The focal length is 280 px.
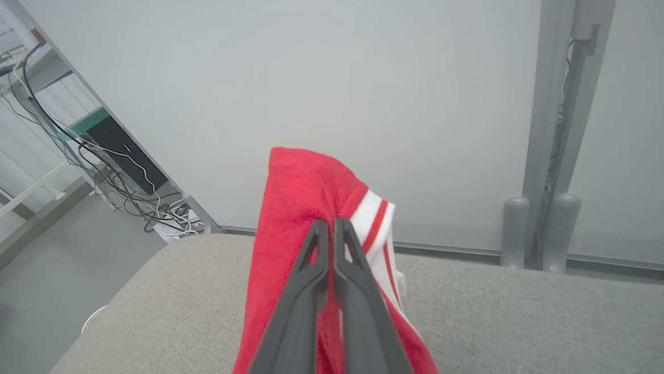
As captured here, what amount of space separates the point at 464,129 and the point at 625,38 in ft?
0.629

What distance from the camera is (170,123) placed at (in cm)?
69.8

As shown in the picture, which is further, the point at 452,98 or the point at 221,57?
the point at 221,57

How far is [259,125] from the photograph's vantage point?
57.5 centimetres

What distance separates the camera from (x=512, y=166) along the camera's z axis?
42.1 centimetres

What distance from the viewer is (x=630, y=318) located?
22.8 cm

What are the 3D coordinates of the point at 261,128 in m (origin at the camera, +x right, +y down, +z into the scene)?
(-0.147, -0.121, 0.579)

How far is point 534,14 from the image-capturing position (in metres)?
0.296

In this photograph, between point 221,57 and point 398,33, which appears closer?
point 398,33

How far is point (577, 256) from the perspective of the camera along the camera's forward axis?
49.2 cm

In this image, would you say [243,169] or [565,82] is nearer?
[565,82]

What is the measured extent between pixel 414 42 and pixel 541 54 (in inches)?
5.74

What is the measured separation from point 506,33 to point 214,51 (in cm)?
45.5

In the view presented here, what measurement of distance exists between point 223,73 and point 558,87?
20.70 inches

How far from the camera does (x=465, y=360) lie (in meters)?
0.261

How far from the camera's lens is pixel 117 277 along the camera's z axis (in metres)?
1.077

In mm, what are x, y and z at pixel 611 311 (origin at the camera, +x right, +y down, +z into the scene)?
(238, 106, 234)

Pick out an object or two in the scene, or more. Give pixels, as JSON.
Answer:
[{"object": "garment", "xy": [293, 203]}]
